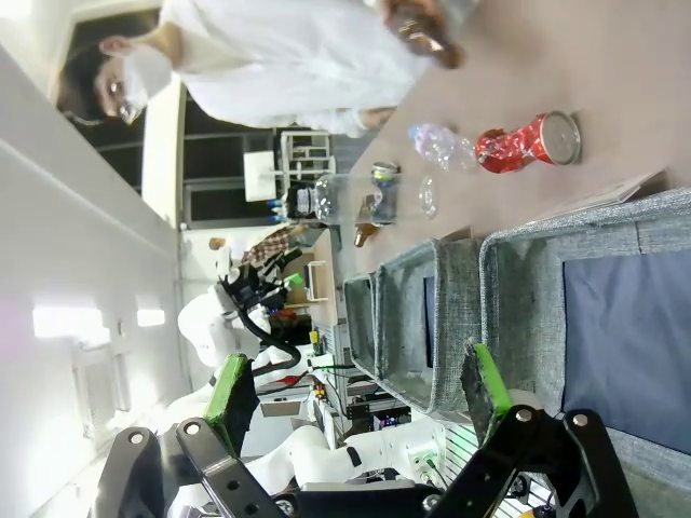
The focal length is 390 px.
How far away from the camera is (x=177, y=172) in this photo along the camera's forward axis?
5269 millimetres

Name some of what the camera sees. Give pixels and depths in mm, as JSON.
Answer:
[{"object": "red can", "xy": [529, 142], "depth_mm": 335}]

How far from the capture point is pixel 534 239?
1.205ft

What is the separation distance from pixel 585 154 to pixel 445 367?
10.97 inches

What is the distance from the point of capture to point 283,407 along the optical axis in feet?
10.080

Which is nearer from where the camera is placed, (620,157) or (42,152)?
(620,157)

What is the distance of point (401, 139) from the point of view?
0.791 metres

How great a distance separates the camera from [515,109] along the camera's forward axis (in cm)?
41.2

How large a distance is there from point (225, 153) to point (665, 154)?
235.72 inches

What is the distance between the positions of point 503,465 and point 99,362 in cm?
330.9

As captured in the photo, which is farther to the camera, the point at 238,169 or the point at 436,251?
the point at 238,169

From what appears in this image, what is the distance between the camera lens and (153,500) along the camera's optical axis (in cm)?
8.7

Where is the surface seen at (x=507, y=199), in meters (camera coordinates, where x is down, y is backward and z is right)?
(-0.084, -0.454, 0.199)

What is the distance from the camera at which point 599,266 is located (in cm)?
30.9

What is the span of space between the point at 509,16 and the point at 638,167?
0.260 metres

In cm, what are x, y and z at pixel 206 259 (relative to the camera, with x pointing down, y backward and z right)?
(-12.0, -560.7, -207.1)

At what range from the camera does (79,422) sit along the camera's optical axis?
2093mm

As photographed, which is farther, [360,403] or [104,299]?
[104,299]
